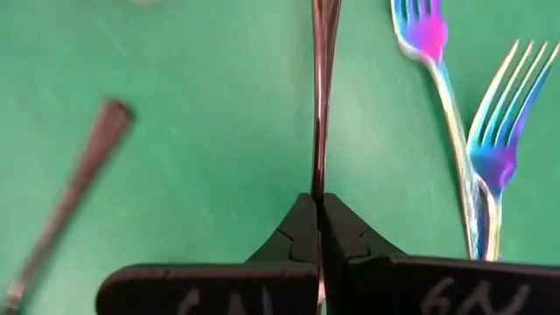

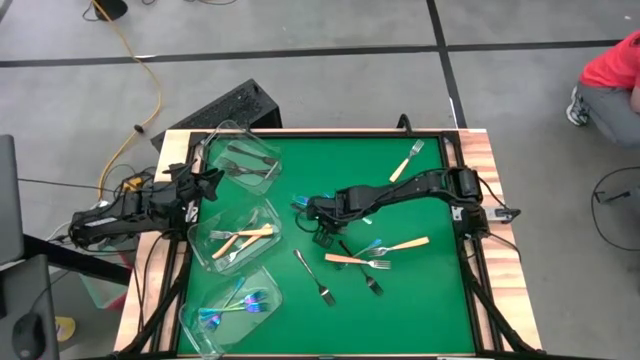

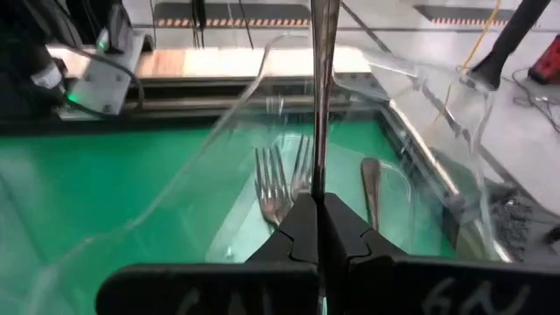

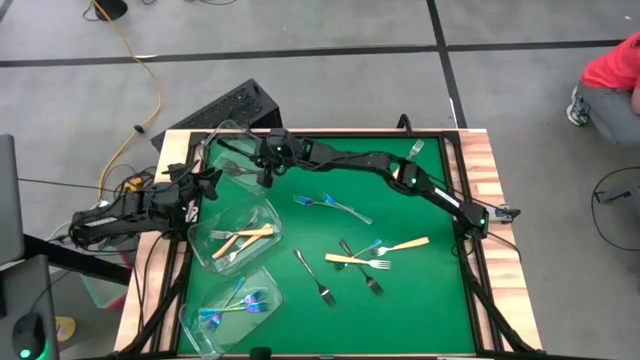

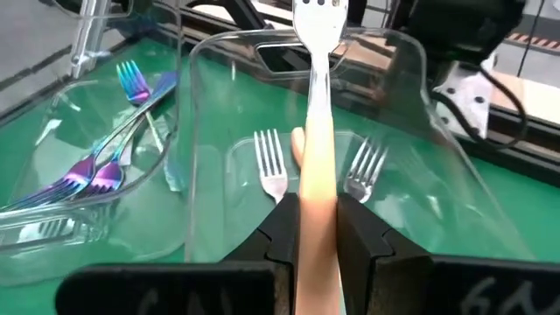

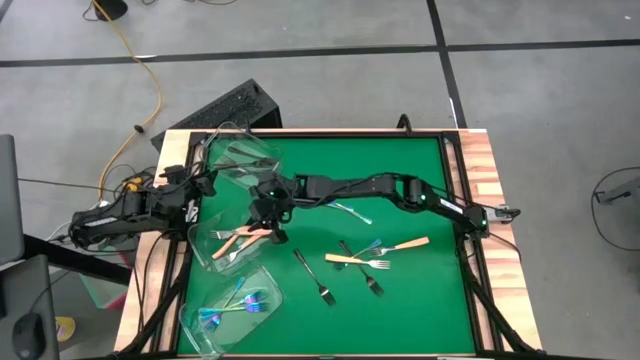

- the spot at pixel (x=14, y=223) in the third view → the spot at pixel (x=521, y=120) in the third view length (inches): 104.7
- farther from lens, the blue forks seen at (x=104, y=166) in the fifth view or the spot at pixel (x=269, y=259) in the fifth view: blue forks seen at (x=104, y=166) in the fifth view
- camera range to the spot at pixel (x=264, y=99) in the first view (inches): 6.2
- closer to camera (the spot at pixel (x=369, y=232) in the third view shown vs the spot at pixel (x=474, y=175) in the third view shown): spot at pixel (x=369, y=232) in the third view shown
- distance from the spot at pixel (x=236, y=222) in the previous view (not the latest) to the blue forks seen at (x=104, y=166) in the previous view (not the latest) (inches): 5.2
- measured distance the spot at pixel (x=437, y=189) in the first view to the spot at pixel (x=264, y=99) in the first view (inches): 4.2
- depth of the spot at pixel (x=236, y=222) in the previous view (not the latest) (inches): 9.2
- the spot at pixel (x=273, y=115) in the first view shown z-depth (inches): 6.2
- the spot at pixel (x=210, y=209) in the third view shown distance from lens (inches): 9.5
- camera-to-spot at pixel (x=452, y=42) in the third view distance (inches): 111.0
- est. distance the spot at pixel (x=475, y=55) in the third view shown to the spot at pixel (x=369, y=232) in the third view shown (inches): 127.5
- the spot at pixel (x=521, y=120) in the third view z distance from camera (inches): 79.6
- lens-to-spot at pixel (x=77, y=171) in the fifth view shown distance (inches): 9.7
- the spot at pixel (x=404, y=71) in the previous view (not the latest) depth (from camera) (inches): 10.7
